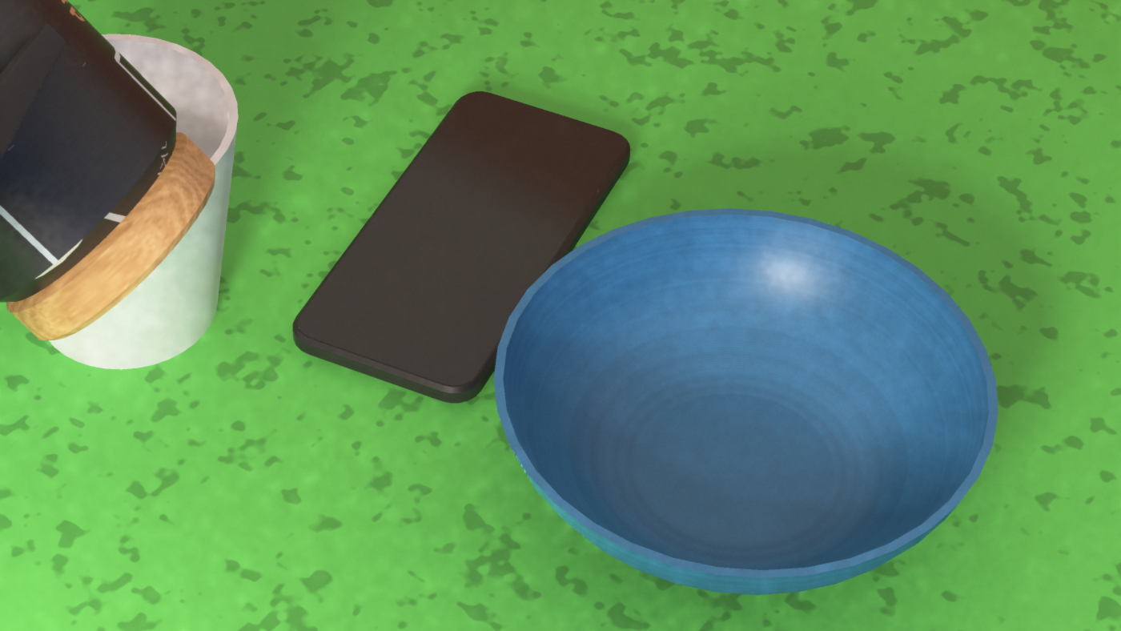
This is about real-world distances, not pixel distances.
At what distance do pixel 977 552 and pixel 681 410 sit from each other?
0.111 meters

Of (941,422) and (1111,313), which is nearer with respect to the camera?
(941,422)

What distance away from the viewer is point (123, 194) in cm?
63.2

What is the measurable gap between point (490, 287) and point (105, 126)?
0.267 m

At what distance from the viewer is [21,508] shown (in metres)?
0.814

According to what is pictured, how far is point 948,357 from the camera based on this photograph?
824mm

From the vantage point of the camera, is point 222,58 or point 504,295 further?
point 222,58

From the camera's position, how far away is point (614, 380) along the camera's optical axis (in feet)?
2.775

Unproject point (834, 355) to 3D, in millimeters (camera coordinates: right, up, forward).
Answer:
(95, -14, 852)

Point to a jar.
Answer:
(89, 178)

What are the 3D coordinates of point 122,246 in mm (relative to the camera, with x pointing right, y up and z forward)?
(-113, 18, 636)

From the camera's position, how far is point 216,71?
0.837 m

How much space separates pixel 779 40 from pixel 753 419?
211mm

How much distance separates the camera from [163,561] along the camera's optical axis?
799mm

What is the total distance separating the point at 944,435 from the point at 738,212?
0.107m

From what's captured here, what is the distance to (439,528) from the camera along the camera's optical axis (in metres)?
0.811

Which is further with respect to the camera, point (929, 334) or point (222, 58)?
point (222, 58)

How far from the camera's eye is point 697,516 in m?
0.812
